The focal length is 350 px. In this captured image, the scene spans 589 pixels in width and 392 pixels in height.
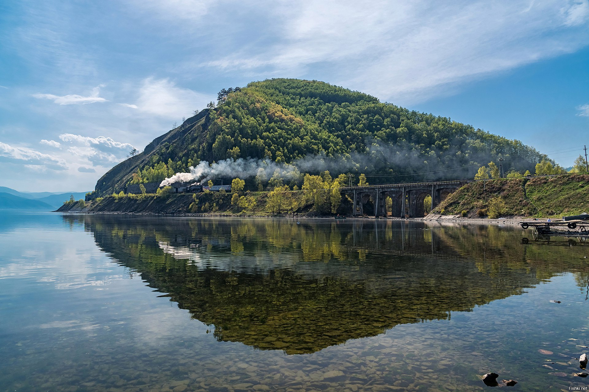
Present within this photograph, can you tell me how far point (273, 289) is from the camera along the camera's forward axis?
23.8 metres

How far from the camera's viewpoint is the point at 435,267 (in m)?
31.5

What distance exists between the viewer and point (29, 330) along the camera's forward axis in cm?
1672

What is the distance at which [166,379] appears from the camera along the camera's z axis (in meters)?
11.5

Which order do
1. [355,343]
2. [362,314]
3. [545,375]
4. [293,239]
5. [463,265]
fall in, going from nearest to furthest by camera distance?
[545,375] → [355,343] → [362,314] → [463,265] → [293,239]

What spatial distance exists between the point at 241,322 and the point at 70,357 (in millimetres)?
7076

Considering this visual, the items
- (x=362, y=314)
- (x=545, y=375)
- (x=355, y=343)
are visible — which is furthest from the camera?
(x=362, y=314)

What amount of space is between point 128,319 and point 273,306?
7.62 meters

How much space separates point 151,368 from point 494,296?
766 inches

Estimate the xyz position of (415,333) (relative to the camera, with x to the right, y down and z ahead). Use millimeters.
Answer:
(5367, 6088, 15477)

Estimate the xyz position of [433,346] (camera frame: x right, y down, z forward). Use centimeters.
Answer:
(553, 602, 1394)

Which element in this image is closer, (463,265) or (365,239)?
(463,265)

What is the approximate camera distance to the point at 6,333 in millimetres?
16359

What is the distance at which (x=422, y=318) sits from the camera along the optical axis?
17.5 metres

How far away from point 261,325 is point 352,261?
821 inches

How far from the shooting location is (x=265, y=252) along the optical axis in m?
42.8

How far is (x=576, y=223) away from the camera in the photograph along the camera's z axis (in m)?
60.8

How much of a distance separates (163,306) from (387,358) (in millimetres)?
13452

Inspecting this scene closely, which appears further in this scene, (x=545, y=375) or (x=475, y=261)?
(x=475, y=261)

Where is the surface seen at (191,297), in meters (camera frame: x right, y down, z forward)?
(-6.52, 6.44, 22.17)

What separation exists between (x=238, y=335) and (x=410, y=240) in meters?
45.9

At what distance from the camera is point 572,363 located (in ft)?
40.0
